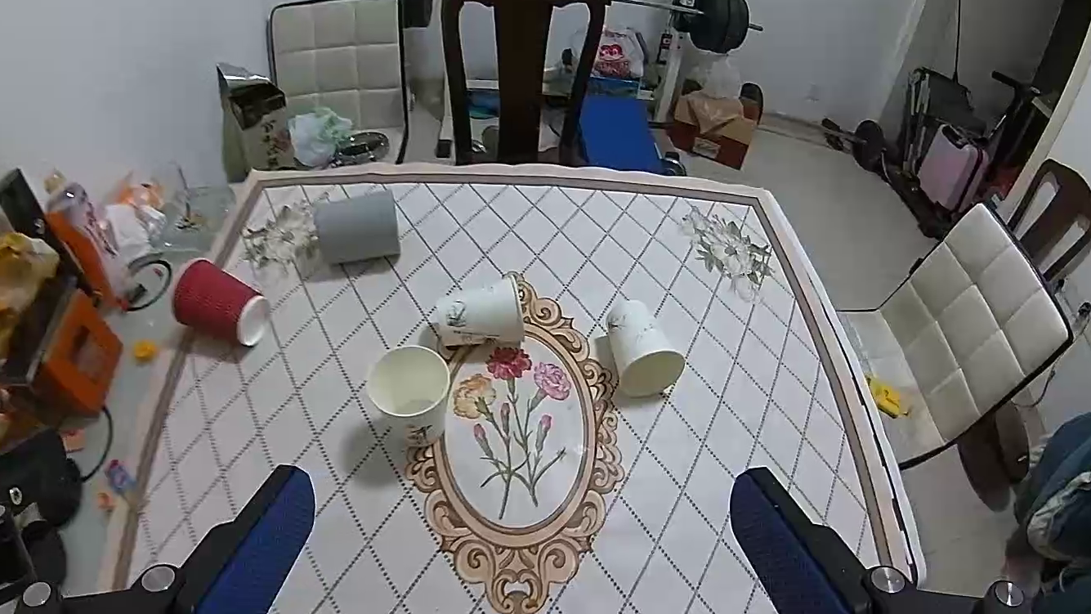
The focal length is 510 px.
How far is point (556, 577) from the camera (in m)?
0.417
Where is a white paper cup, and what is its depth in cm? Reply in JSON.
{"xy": [645, 356], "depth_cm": 49.4}
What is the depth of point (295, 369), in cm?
53.5
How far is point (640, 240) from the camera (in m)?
0.700
